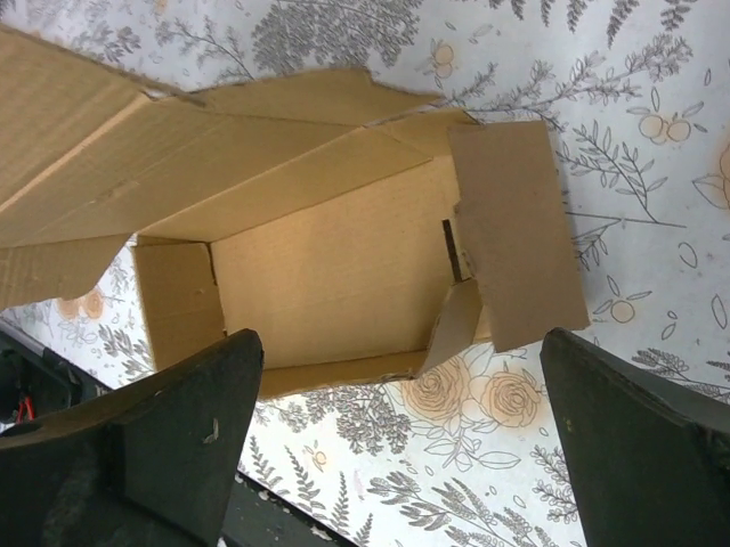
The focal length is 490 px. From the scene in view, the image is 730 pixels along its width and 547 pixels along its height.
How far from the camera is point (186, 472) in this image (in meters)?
0.10

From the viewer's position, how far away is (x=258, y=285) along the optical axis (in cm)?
31.3

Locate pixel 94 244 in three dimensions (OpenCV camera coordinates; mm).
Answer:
(-139, -15, 264)

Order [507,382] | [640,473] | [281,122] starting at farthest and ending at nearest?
[507,382] → [281,122] → [640,473]

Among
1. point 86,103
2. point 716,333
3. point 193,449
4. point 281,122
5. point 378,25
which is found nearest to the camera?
point 193,449

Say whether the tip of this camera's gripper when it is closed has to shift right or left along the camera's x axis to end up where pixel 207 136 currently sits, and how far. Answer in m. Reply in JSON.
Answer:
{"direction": "left", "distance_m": 0.060}

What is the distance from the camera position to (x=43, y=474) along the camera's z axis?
2.51 inches

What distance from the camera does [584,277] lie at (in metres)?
0.21

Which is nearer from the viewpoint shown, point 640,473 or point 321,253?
point 640,473

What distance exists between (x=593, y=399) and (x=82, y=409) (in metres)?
0.10

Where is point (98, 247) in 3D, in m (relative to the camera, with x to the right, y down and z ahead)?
(-0.138, -0.013, 0.268)

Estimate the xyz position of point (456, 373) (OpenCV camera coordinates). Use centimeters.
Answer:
(4.6, 5.0, 24.2)

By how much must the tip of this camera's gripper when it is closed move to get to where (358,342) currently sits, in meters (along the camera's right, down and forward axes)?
(-0.014, 0.018, 0.121)

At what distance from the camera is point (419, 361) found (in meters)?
0.22

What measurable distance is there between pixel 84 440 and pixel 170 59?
0.36 m

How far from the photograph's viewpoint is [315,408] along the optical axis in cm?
29.4

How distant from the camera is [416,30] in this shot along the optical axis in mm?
253

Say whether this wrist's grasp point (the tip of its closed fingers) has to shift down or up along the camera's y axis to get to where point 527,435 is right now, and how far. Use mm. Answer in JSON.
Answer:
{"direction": "down", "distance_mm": 56}

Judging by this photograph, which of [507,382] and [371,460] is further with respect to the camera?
[371,460]

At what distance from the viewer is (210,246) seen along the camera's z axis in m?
0.33

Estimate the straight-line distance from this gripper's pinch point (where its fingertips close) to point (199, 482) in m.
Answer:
0.07

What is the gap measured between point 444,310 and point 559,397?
0.235 feet

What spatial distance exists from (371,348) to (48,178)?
0.16 metres

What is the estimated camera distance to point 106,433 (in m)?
0.08

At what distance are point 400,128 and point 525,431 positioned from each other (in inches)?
5.78

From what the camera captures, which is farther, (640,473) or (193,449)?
(193,449)

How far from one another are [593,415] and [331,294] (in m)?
0.19
